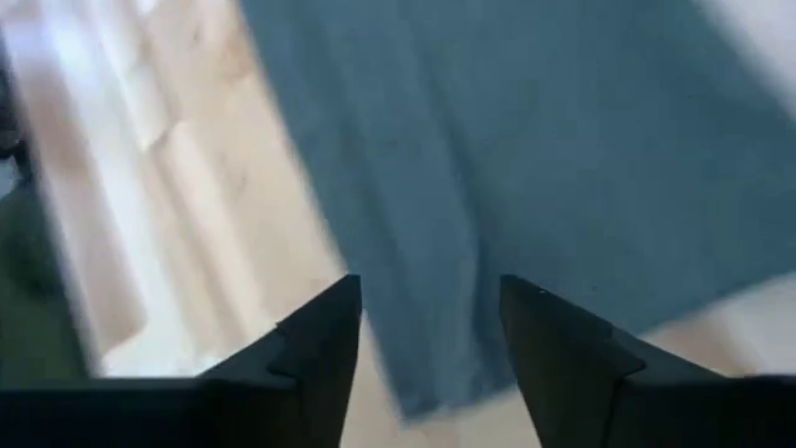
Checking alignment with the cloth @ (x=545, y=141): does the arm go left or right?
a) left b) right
b) right
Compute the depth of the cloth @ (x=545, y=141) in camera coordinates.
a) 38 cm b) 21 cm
b) 21 cm
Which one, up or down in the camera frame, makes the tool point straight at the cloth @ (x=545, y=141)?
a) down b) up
b) up
